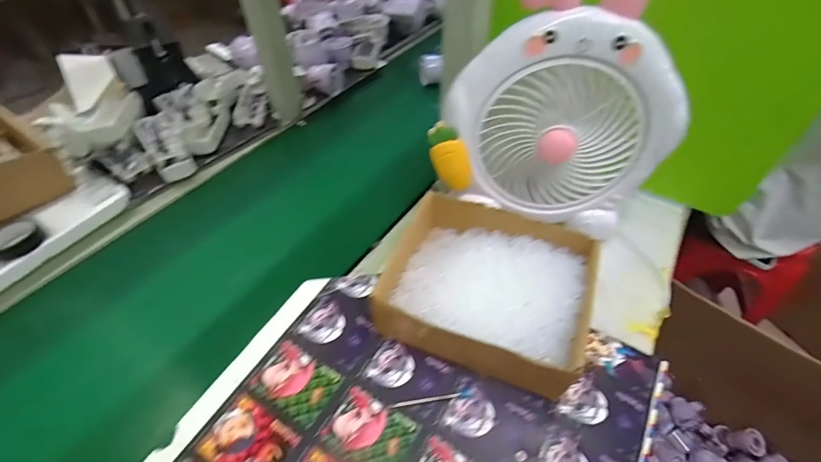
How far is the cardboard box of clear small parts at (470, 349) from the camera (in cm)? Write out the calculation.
Edges: (389, 258), (589, 328)
True span ≈ 23.9 cm
Span in pixels = √((589 − 389)² + (328 − 258)²) = 212 px
Focal length ≈ 400 px
Distance = focal length × true span / span in pixels = 400 × 23.9 / 212 = 45.1 cm
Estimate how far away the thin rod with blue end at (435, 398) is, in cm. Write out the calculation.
Edges: (390, 407), (471, 392)
True span ≈ 8.3 cm
Span in pixels = √((471 − 390)² + (407 − 392)²) = 82 px
Distance = focal length × true span / span in pixels = 400 × 8.3 / 82 = 40.5 cm
